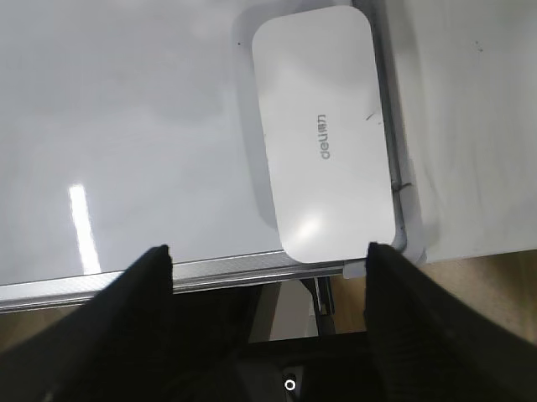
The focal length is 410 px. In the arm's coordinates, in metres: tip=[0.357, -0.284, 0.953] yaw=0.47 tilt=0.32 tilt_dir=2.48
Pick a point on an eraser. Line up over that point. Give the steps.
Eraser: at (323, 134)
Spot straight below the gripper: (288, 209)
Gap right in the picture: about 0.018 m
Gap up in the picture: about 0.039 m
Picture right, in the arm's axes = (cos(yaw), sin(yaw)) = (cos(0.47), sin(0.47)) = (0.892, 0.453)
Picture up, in the arm's axes = (-sin(yaw), cos(yaw)) = (-0.453, 0.892)
Move = gap right * picture right + gap up * picture up = 0.018 * (0.892, 0.453) + 0.039 * (-0.453, 0.892) = (-0.002, 0.043) m
Target = tip + move = (0.357, -0.284) + (-0.002, 0.043) = (0.355, -0.241) m
Distance to move = sqrt((-0.002)^2 + 0.043^2) = 0.043 m
Lined up to begin with (within 0.02 m)? 0.043 >= 0.02, so no
